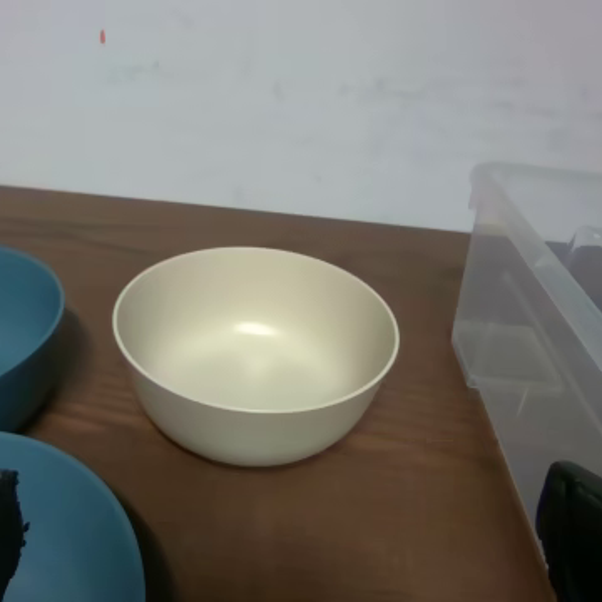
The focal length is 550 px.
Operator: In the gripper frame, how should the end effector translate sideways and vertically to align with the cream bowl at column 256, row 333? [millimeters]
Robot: Move the gripper 9 millimeters left and 120 millimeters down.
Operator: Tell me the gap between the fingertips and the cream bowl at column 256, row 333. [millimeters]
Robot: I estimate 295 millimeters.
